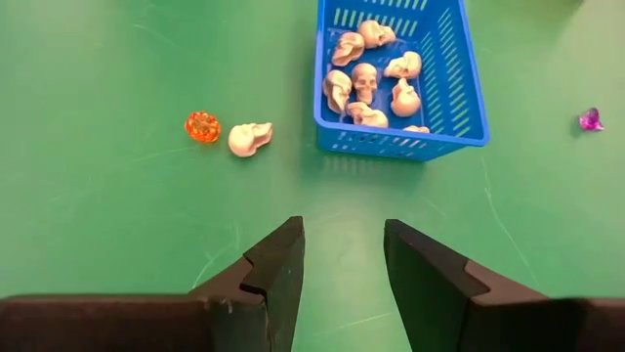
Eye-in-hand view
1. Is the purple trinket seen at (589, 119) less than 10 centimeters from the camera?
no
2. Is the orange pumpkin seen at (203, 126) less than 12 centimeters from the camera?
no
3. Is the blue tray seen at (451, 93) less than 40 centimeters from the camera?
yes
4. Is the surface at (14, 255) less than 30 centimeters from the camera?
yes
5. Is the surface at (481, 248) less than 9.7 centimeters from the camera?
no
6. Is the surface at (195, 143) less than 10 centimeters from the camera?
no
